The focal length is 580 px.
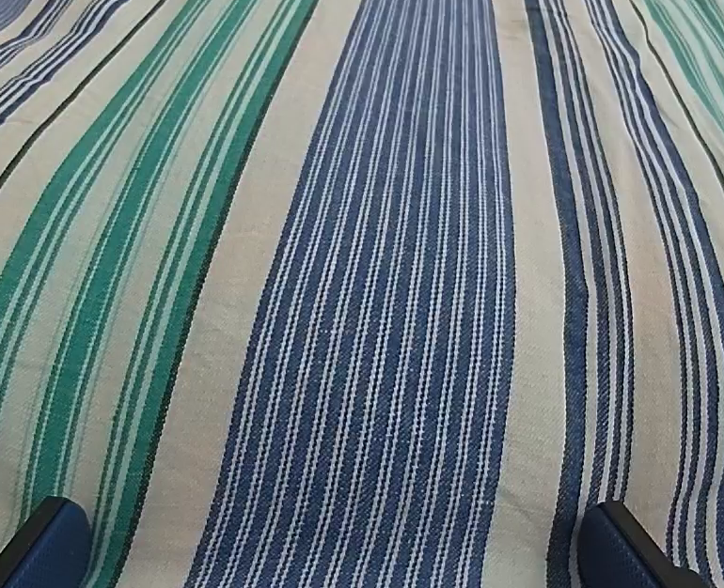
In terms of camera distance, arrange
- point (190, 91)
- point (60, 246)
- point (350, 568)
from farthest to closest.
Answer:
point (190, 91), point (60, 246), point (350, 568)

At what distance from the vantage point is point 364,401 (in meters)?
0.111

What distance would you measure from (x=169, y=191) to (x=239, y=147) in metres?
0.023

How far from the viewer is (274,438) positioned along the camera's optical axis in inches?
4.17

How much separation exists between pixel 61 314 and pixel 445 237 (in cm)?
9.0

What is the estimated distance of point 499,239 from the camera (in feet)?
0.456

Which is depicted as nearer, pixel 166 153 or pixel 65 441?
pixel 65 441

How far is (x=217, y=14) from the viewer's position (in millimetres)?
190

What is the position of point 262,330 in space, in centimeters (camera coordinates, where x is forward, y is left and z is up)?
(11.8, 2.0, -0.7)

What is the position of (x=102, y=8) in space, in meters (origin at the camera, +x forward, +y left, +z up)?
(0.194, 0.101, 0.116)

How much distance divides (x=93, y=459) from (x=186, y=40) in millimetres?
143

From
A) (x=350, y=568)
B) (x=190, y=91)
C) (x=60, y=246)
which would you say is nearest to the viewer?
(x=350, y=568)

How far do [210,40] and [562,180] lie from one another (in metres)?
0.122

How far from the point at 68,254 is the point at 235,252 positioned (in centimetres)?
4.1

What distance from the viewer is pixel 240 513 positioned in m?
0.099

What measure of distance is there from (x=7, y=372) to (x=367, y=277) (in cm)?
8.2

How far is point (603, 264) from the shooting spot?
0.455 feet

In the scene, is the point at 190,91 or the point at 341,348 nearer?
the point at 341,348

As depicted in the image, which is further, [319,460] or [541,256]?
[541,256]

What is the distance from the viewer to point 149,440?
105mm

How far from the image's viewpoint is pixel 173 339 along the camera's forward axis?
4.54 inches

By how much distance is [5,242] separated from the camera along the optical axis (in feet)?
0.402

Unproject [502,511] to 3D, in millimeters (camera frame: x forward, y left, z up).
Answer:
(104, -28, -42)
